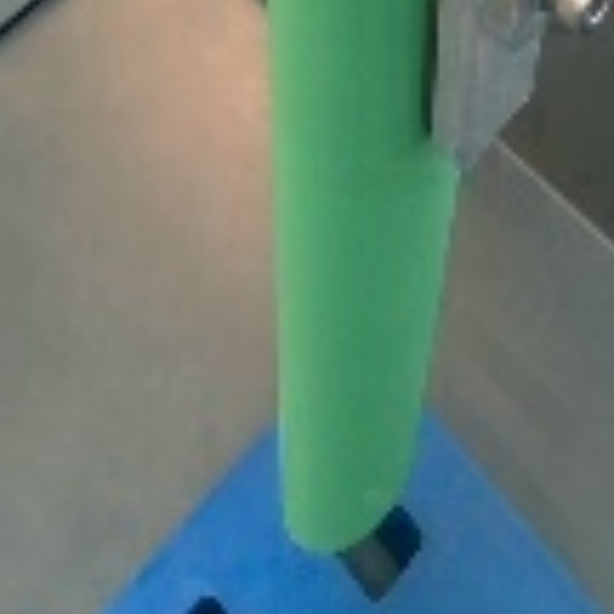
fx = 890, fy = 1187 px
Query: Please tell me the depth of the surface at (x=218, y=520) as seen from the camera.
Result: 354mm
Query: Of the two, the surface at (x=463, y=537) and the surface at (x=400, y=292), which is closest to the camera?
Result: the surface at (x=400, y=292)
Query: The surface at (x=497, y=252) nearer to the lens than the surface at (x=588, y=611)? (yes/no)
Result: no
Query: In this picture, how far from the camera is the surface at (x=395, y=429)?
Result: 191mm
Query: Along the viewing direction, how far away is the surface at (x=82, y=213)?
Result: 475mm
